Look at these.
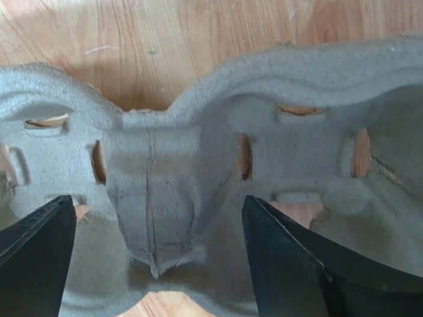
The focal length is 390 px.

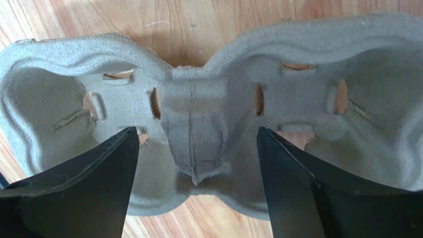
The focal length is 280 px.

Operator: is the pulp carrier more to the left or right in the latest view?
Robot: right
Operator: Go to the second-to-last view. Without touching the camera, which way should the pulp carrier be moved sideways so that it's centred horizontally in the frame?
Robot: left
